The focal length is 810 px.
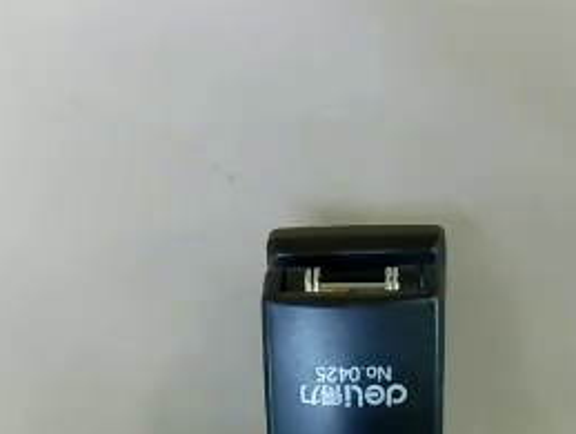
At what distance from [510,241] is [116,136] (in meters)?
0.09

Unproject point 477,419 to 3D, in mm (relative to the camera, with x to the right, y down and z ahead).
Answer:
(44, 47, 180)

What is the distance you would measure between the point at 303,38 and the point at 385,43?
1.7 centimetres

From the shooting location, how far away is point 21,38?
0.17 metres

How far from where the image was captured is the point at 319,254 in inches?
4.89

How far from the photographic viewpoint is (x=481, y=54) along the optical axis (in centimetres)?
15.8

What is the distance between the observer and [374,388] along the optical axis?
11.3cm

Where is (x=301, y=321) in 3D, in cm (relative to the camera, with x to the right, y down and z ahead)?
(0.2, 1.5, 11.4)

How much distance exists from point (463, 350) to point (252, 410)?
5.2cm

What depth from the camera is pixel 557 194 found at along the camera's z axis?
0.538 feet

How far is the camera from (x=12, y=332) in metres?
0.19

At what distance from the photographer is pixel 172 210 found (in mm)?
176

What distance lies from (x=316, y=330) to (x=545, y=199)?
0.244ft

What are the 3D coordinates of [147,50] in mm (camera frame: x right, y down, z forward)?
(-30, -36, 167)

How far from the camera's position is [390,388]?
11.3cm

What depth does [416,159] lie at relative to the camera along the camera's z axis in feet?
0.55

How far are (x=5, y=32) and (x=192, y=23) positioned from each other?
0.141 feet
